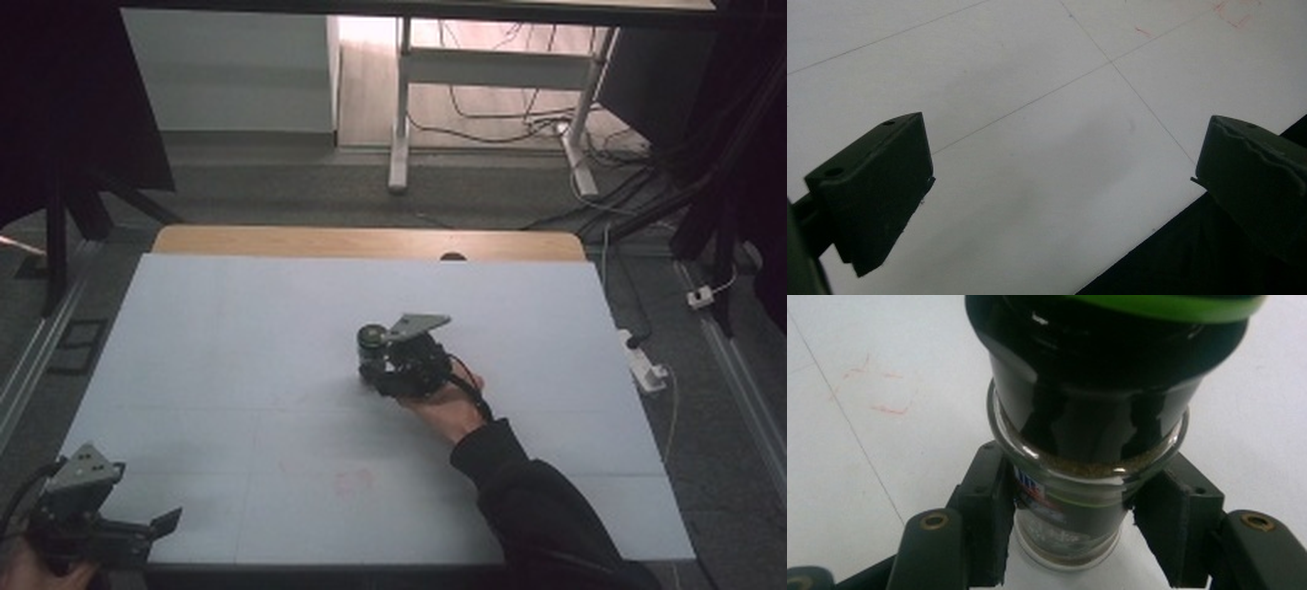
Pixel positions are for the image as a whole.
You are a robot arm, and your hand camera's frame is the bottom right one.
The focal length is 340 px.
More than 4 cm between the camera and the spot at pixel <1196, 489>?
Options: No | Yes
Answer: Yes
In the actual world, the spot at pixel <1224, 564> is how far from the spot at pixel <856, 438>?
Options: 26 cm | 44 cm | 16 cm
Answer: 16 cm
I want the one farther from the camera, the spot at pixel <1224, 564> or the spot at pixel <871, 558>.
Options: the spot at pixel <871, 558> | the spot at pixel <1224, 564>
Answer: the spot at pixel <871, 558>
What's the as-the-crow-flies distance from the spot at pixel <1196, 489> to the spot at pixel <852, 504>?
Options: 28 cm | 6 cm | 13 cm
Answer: 13 cm
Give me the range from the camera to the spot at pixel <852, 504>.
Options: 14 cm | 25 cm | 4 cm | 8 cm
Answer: 14 cm
